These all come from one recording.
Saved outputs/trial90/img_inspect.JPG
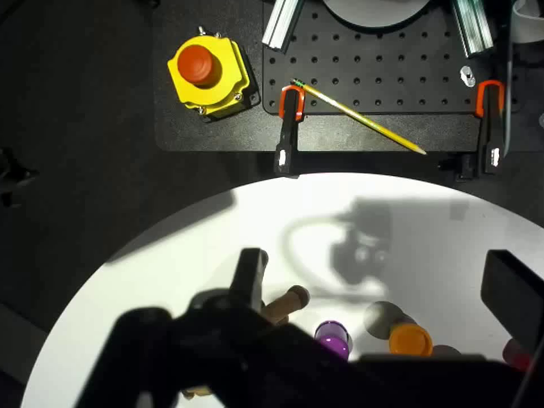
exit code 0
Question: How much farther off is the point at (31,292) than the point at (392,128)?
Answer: 1030 millimetres.

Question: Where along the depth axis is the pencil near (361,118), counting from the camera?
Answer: 497 millimetres.

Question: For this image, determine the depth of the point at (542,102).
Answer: 469 millimetres.

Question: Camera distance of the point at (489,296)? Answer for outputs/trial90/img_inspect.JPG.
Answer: 152 millimetres.

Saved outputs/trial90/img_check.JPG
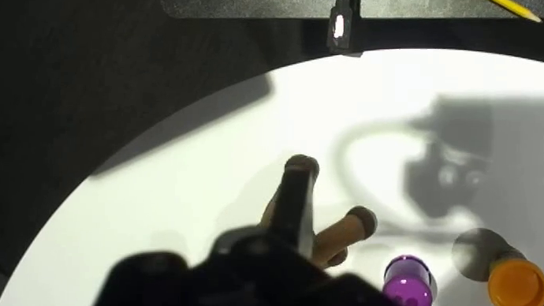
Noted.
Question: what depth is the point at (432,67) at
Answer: 527 millimetres.

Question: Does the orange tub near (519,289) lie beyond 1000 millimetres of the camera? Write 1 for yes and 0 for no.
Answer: 0

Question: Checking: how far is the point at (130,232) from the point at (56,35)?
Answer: 1000 millimetres.

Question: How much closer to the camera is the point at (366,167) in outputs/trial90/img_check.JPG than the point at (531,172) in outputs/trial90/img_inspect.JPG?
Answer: 674 millimetres.

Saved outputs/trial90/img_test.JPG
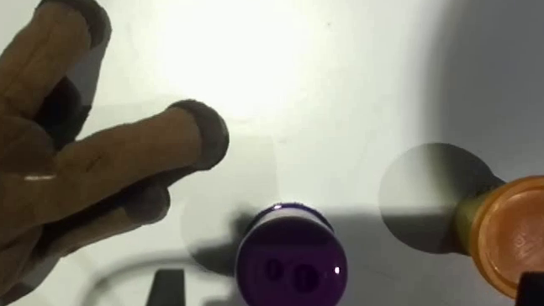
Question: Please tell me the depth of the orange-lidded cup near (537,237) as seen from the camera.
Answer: 228 millimetres.

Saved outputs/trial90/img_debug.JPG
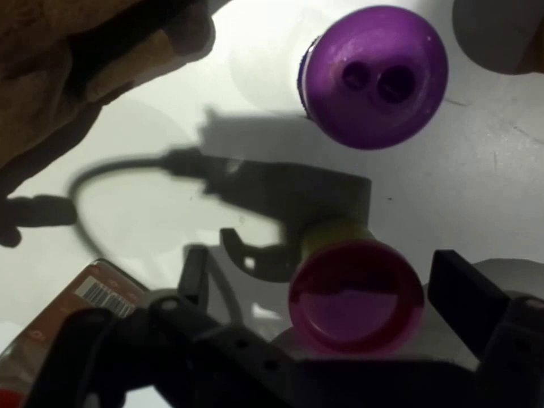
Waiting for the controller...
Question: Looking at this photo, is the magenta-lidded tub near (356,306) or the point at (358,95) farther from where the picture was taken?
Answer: The magenta-lidded tub near (356,306).

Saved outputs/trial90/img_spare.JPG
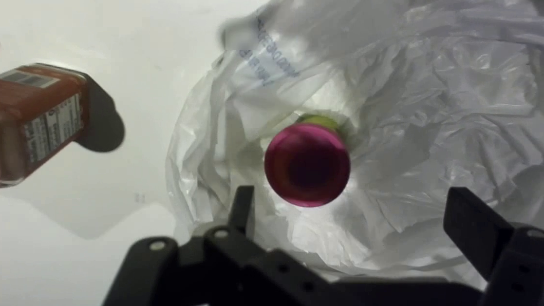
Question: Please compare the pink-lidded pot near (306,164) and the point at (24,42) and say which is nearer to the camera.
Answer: The pink-lidded pot near (306,164).

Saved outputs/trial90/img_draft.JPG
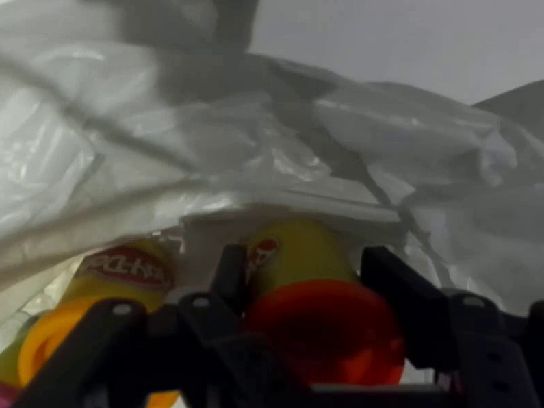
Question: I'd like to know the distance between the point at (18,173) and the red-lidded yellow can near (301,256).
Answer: 84 millimetres.

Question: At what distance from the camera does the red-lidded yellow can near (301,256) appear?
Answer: 152 millimetres.

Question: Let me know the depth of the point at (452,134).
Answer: 163 millimetres.

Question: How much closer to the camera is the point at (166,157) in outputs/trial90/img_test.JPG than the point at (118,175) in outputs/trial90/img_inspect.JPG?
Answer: 1176 millimetres.

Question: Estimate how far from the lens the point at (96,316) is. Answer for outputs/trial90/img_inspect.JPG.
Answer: 627 millimetres.

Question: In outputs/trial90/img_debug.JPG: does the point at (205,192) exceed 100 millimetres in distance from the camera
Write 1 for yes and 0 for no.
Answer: 1

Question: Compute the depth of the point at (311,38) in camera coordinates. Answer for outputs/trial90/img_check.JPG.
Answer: 1305 millimetres.

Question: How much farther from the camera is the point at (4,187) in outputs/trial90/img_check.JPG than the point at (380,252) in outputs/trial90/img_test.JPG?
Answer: 1292 millimetres.

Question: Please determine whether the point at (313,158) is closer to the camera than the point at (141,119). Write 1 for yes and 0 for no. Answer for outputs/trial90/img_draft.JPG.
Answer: 0

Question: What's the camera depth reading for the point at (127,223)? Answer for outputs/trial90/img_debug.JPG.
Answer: 212 millimetres.

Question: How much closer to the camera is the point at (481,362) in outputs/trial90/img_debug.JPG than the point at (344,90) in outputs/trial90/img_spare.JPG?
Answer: 134 millimetres.

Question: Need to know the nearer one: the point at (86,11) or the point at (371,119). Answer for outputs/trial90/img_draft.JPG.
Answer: The point at (86,11).

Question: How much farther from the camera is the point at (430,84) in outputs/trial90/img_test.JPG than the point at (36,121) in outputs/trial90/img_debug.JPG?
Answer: 140 millimetres.

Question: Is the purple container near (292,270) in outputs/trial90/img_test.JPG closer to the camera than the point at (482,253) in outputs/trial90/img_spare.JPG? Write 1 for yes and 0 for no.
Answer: 0

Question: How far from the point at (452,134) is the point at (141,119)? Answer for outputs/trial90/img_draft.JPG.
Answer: 96 millimetres.

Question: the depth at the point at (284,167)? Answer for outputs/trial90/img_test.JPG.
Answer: 300 millimetres.

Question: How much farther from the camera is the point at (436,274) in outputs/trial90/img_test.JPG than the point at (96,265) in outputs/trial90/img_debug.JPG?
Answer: 86 millimetres.

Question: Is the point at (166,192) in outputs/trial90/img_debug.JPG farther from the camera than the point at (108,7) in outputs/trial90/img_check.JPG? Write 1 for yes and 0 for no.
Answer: 0

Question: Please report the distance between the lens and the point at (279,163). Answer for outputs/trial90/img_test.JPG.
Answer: 300 millimetres.

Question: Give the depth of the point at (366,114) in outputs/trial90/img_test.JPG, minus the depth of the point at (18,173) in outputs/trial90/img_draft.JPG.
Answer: 168 millimetres.

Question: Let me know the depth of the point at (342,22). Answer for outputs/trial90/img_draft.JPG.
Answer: 159 millimetres.

